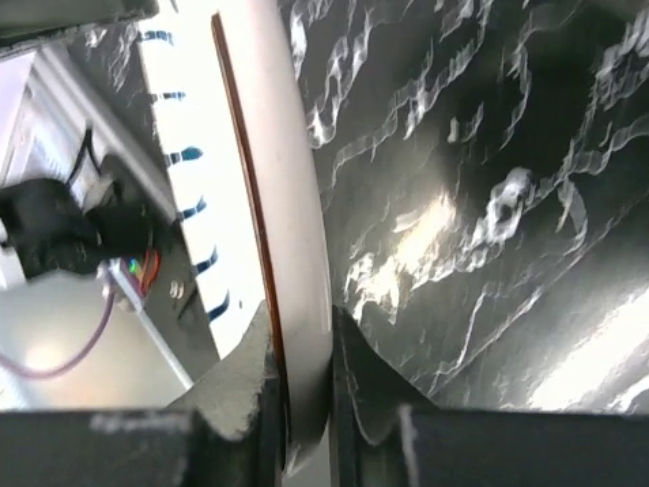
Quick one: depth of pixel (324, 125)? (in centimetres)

around 43 cm

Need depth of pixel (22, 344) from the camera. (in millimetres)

around 770 mm

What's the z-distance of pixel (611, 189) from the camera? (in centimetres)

around 31 cm

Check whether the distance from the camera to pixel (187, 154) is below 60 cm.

yes

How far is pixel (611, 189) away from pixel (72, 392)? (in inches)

around 26 in

